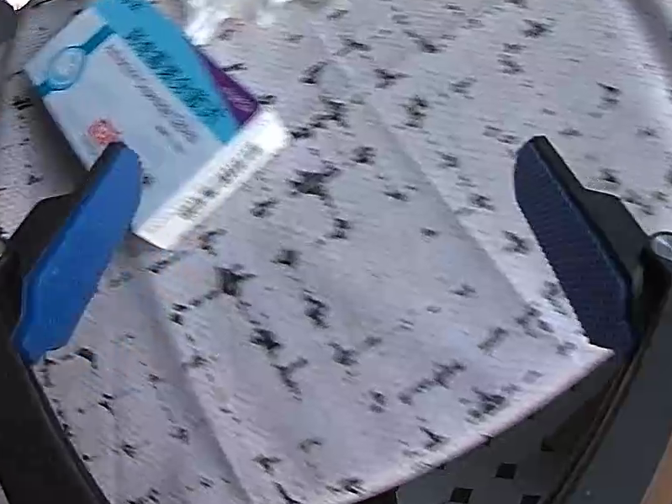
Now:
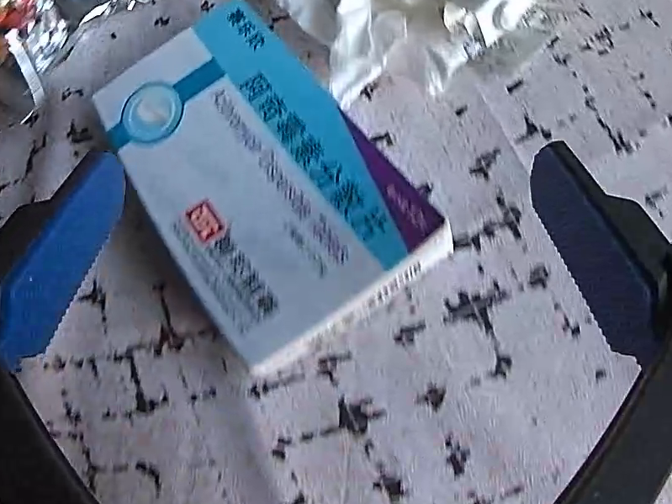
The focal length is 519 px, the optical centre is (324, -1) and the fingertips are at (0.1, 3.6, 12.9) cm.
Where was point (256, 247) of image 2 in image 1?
[138, 143]
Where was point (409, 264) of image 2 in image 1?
[242, 140]
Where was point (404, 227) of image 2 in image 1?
[237, 113]
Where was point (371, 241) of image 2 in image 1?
[214, 126]
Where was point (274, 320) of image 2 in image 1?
[152, 190]
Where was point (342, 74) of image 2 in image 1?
[195, 20]
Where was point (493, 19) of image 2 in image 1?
out of view
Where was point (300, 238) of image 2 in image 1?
[165, 131]
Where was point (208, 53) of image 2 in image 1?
[103, 21]
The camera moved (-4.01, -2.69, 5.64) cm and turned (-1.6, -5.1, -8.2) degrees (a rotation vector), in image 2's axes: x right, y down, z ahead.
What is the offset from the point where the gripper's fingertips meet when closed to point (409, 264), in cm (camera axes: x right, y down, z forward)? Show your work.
In image 1: (242, 140)
Lens distortion: too large to triangulate
Depth ≈ 11.6 cm
Right of the camera ≈ 2.1 cm
Down from the camera ≈ 6.6 cm
Offset = (right, down, depth) − fingertips = (2.1, 6.6, 11.6) − (0.1, 3.6, 12.9) = (2.0, 3.0, -1.3) cm
Would closing now pinch that exact spot? no
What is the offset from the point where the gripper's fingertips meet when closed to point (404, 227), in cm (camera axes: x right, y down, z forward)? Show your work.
In image 1: (237, 113)
Lens distortion: too large to triangulate
Depth ≈ 12.0 cm
Right of the camera ≈ 2.0 cm
Down from the camera ≈ 5.7 cm
Offset = (right, down, depth) − fingertips = (2.0, 5.7, 12.0) − (0.1, 3.6, 12.9) = (1.9, 2.1, -0.9) cm
Would closing now pinch that exact spot? maybe
